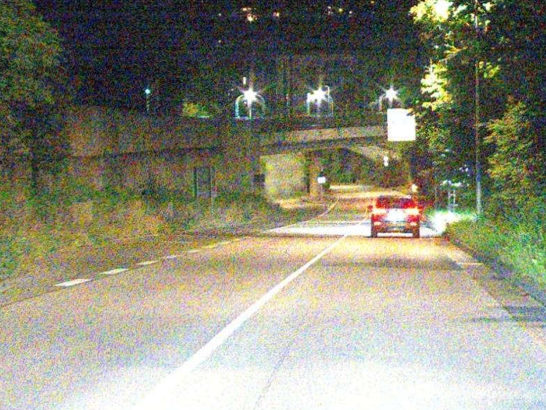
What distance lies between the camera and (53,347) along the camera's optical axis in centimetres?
2316

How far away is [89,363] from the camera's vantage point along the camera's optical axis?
2108cm

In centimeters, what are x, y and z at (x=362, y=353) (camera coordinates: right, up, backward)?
(83, -137, -2236)

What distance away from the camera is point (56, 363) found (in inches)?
827

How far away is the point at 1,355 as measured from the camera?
22.1 meters

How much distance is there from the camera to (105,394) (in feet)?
58.6

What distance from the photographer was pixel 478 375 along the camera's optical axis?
19.6 m

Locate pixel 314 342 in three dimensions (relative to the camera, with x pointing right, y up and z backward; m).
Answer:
(0.42, -1.37, -24.24)

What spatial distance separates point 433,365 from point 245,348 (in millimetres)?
2808

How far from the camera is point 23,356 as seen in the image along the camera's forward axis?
21911 mm

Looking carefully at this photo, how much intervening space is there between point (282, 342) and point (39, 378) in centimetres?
534

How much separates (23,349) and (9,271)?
1229cm

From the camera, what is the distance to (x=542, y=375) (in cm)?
1962

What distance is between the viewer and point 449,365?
20942 millimetres

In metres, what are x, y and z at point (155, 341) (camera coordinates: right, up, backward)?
(-1.18, -1.35, -24.27)
